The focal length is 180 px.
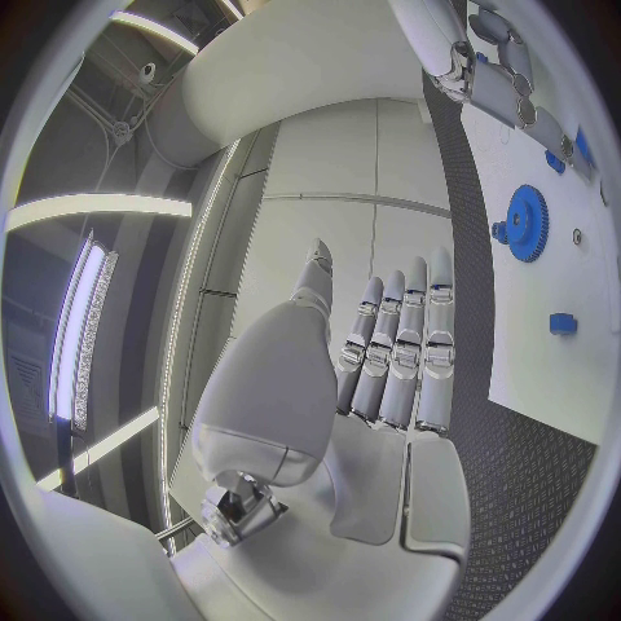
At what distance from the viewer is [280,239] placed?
1.229 metres

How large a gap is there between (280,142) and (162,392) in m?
2.277

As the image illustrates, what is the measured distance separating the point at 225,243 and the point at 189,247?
0.506 meters

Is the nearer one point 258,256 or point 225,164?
point 258,256

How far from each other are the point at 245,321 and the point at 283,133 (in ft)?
4.505

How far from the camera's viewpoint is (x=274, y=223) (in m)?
1.256

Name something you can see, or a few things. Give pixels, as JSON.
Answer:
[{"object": "gear", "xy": [525, 223]}]

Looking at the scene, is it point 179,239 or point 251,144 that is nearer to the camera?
point 179,239

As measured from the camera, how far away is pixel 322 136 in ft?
3.799

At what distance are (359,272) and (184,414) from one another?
2.466m

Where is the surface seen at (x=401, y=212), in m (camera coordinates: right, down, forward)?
(0.562, -0.502, 0.973)

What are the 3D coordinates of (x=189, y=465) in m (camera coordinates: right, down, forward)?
(-0.629, 0.627, 0.637)

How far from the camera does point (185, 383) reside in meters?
1.842

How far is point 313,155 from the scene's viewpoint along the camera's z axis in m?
1.177

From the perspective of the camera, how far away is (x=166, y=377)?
4.855 feet

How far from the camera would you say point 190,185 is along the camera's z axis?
1783 millimetres

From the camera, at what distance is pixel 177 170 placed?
155.8 centimetres

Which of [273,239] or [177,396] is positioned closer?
[273,239]
